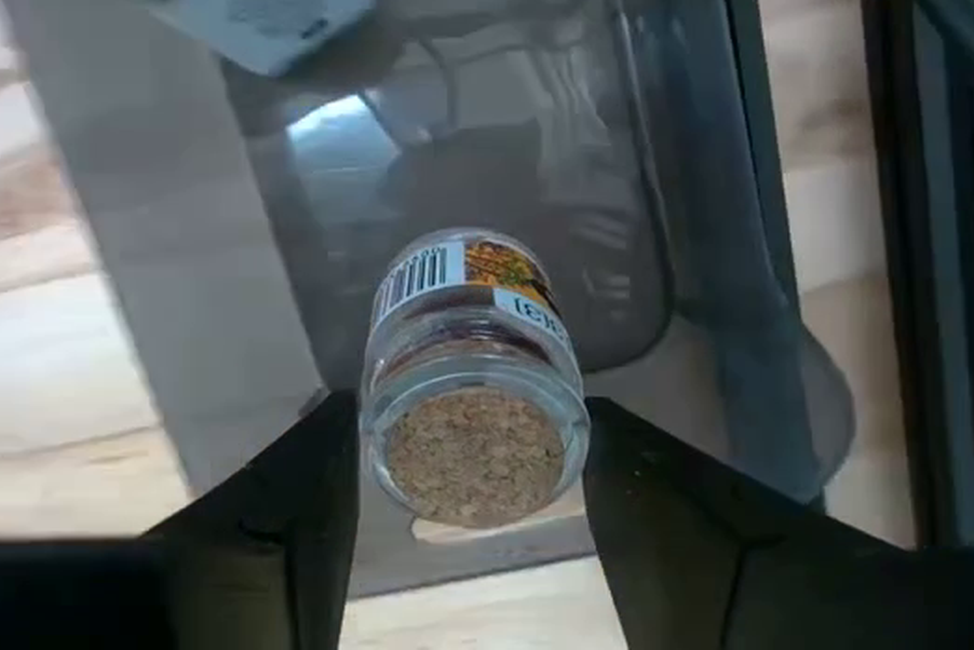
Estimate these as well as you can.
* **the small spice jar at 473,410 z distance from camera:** 9.5 centimeters
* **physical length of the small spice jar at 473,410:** 5.8 centimeters
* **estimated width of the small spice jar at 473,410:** 3.7 centimeters
